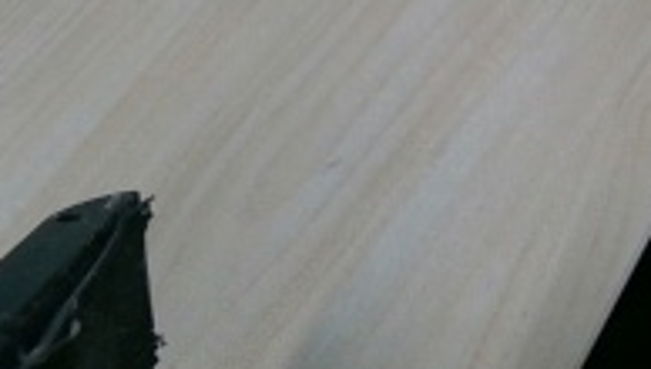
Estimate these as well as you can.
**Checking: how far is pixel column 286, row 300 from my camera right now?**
Around 13.8 centimeters

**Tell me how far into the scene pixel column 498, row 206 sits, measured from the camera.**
Around 13.9 centimeters

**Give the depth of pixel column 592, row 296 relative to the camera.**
Around 12.8 centimeters

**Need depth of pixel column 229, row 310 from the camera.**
Around 13.9 centimeters

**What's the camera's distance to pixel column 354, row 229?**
Around 14.2 centimeters

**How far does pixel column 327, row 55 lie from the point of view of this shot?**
Around 16.2 centimeters

